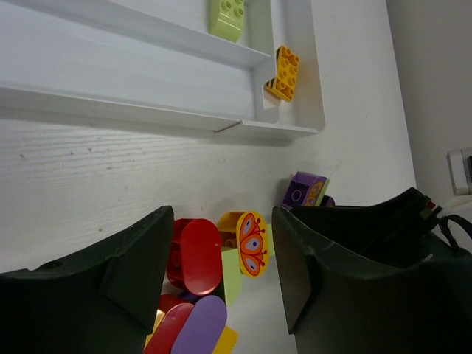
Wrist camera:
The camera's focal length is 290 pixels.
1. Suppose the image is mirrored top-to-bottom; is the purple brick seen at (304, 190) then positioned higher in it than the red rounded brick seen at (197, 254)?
no
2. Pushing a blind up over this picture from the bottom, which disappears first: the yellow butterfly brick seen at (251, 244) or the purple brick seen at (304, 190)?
the yellow butterfly brick
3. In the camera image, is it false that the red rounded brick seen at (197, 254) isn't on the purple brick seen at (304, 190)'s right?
no
